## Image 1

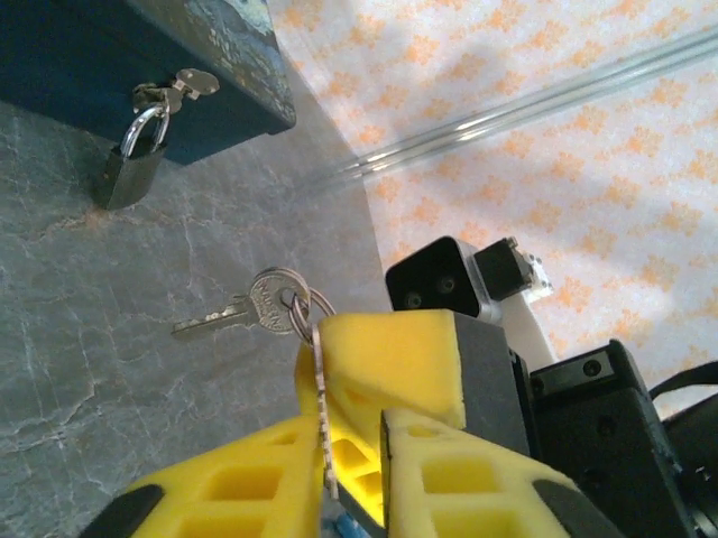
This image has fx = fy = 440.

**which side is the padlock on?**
left

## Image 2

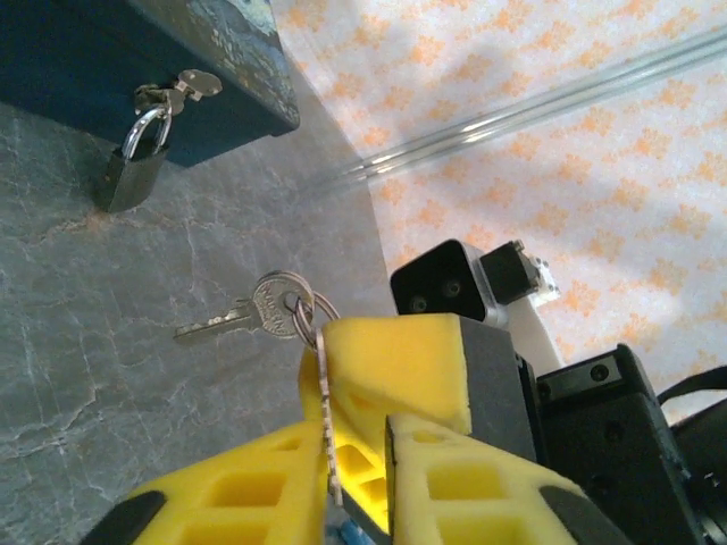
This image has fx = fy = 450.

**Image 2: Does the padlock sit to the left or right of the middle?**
left

